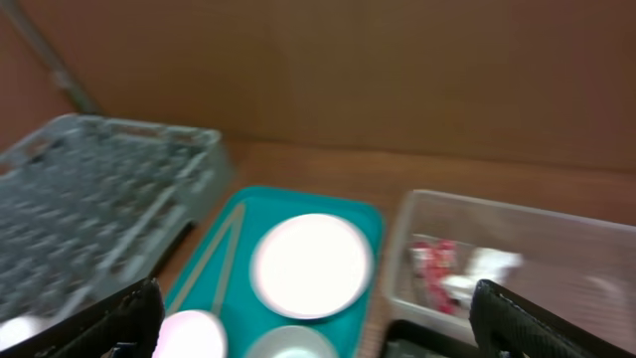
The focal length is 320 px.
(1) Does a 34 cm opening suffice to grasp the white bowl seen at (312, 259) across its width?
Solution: yes
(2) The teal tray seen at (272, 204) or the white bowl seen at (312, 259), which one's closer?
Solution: white bowl
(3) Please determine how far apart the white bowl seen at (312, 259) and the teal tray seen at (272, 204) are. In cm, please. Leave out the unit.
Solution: 15.8
